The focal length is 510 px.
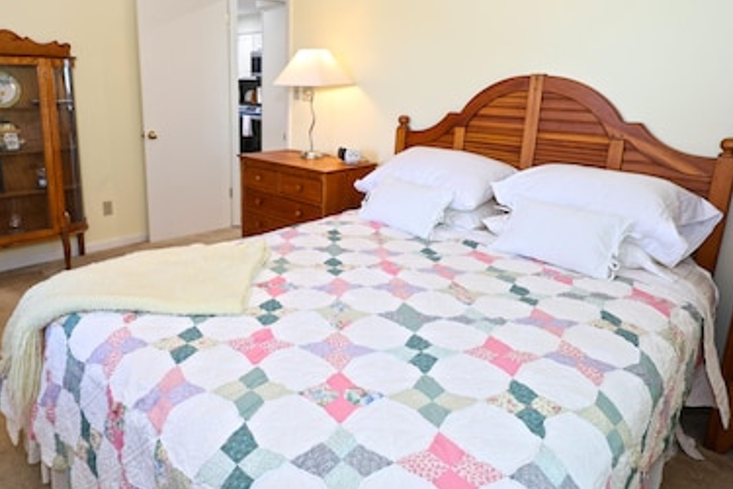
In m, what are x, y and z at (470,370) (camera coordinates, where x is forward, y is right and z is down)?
(1.26, 0.23, 0.28)

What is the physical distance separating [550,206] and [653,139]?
62 cm

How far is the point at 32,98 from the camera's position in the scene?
9.80 ft

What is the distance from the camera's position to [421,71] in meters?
2.97

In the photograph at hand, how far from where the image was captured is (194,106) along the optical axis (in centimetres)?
398

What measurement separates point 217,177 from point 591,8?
3086mm

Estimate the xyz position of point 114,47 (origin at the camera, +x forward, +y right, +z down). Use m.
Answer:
(3.47, -1.91, -1.48)

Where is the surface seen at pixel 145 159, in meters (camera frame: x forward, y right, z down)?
(3.79, -1.77, -0.68)

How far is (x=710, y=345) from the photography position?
1.97 m

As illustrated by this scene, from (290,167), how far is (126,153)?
1.63 meters

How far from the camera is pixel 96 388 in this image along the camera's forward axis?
4.10ft

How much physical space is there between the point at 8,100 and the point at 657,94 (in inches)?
142

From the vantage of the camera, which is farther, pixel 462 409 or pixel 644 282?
pixel 644 282

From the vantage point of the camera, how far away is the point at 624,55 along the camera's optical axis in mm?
2347

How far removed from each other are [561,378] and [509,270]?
703 millimetres

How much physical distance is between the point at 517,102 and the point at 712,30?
31.1 inches

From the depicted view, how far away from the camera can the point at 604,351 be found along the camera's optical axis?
142 cm

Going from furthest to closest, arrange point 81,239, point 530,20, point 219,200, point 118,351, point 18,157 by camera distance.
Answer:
point 219,200, point 81,239, point 18,157, point 530,20, point 118,351

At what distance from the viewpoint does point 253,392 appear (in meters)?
1.10

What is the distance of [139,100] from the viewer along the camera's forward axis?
371 cm

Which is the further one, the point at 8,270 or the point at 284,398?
the point at 8,270

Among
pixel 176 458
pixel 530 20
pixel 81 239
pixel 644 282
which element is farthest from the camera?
pixel 81 239
